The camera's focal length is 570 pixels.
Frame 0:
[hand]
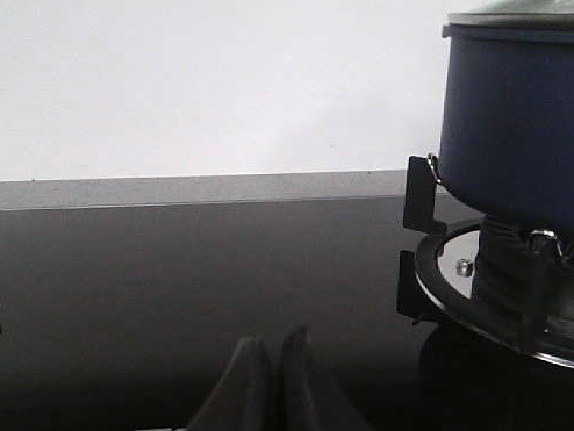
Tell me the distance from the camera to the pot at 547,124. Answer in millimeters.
It's 238 millimetres away.

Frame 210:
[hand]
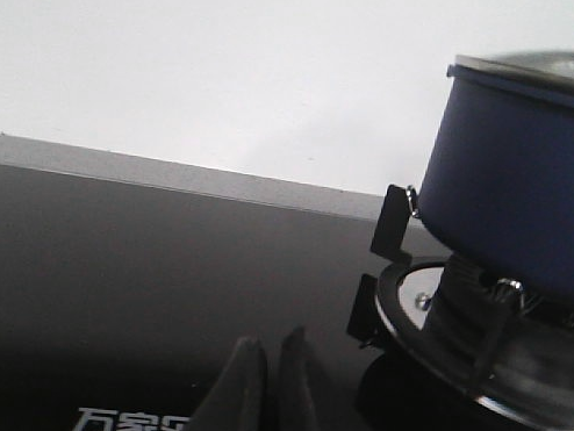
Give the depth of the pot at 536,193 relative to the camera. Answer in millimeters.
Somewhere near 247 millimetres.

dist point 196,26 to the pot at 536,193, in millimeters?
approx 353 millimetres

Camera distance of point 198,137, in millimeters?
Around 540 millimetres.

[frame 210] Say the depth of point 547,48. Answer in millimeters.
Around 552 millimetres.

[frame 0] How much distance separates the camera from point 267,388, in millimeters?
Close to 94 millimetres.

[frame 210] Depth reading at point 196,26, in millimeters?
It's roughly 504 millimetres from the lens.

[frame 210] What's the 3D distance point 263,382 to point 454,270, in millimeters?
That's roughly 259 millimetres.

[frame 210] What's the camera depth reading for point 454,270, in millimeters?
Point 454,270 sits about 332 millimetres away.

